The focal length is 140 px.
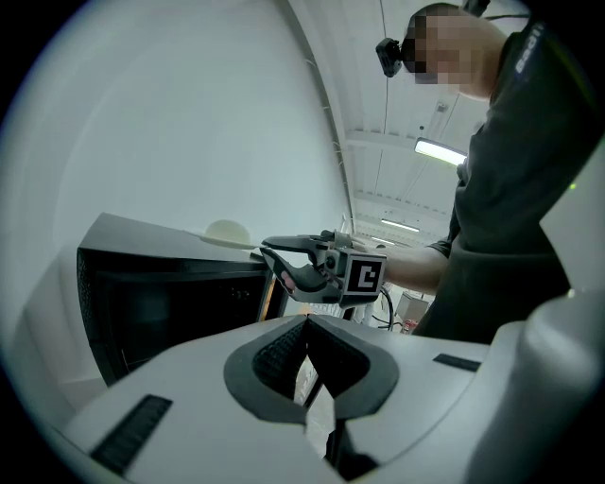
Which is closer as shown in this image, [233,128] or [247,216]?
[233,128]

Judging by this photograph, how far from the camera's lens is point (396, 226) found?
403.1 cm

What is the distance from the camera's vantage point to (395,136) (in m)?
1.47

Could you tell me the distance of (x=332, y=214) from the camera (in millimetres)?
2663

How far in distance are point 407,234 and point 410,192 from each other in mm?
2360

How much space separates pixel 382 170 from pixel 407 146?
910 millimetres

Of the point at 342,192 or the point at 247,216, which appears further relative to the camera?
the point at 342,192

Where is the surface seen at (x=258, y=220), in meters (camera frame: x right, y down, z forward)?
(-0.337, -0.155, 1.017)

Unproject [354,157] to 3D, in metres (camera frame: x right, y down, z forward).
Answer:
(0.909, -1.516, 2.264)

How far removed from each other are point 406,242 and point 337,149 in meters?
4.37

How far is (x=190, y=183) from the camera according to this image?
520mm

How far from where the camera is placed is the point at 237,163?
0.71m

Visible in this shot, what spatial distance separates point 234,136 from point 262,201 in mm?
468

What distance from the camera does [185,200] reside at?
20.58 inches

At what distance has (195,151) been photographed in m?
0.49

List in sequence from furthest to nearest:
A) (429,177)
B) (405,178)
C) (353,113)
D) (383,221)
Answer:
(383,221)
(405,178)
(429,177)
(353,113)

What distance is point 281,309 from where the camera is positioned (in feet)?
1.09

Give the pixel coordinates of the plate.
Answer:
(228, 243)
